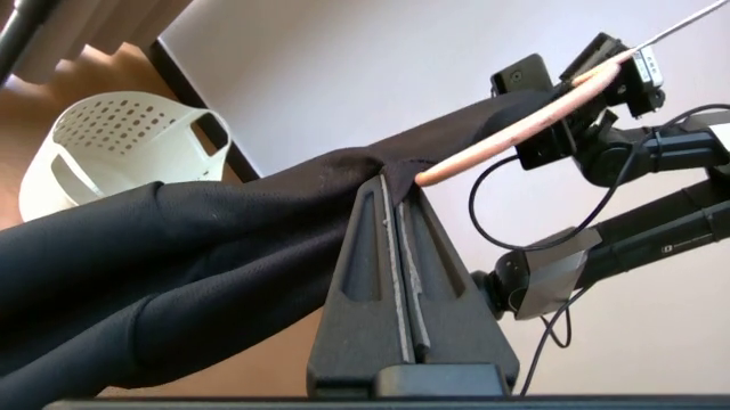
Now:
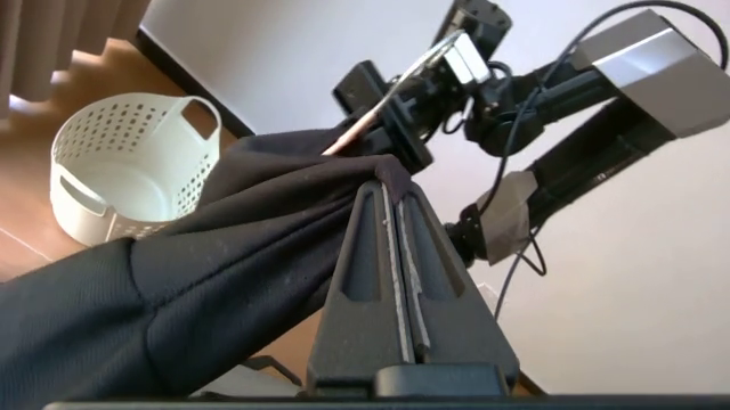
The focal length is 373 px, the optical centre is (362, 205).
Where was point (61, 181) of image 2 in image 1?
[52, 162]
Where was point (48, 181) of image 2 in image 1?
[26, 166]
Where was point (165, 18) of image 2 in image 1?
[186, 37]
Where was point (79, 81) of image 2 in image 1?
[82, 75]
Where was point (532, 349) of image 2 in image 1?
out of view
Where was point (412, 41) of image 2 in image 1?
[428, 101]
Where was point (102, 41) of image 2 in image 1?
[117, 43]
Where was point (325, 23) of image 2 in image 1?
[348, 70]
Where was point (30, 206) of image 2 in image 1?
out of view
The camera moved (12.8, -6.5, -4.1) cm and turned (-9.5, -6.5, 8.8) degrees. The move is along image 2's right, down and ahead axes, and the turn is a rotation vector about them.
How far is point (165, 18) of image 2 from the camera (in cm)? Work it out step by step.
Match in image 1: (186, 37)
Lens distortion: small
Corrected for the turn = (186, 37) rotated by (9.5, 6.5, -8.8) degrees = (194, -5)
Shift in x = 194 - 165 = 29 px
Pixels from centre = 194 - 362 = -168 px
Depth = (focal length * move right - pixels from centre * move ahead) / shift = (373 * 12.8 - (-168) * (-4.1)) / 29 = (4774.4 - 688.8) / 29 = 4085.6 / 29 = 140.9 cm
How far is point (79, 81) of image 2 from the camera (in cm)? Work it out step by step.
Match in image 1: (82, 75)
Lens distortion: small
Corrected for the turn = (82, 75) rotated by (9.5, 6.5, -8.8) degrees = (108, 57)
Shift in x = 108 - 79 = 29 px
Pixels from centre = 108 - 362 = -254 px
Depth = (focal length * move right - pixels from centre * move ahead) / shift = (373 * 12.8 - (-254) * (-4.1)) / 29 = (4774.4 - 1041.4) / 29 = 3733 / 29 = 128.7 cm
